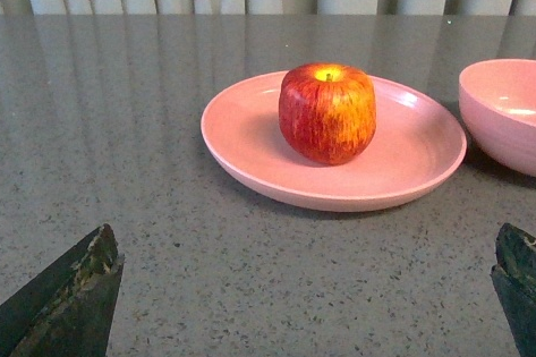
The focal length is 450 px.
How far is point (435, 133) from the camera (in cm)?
35.5
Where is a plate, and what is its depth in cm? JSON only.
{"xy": [418, 146], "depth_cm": 35.4}
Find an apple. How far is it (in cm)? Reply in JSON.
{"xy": [328, 105], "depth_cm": 29.8}
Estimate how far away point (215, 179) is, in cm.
32.8
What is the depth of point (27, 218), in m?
0.291
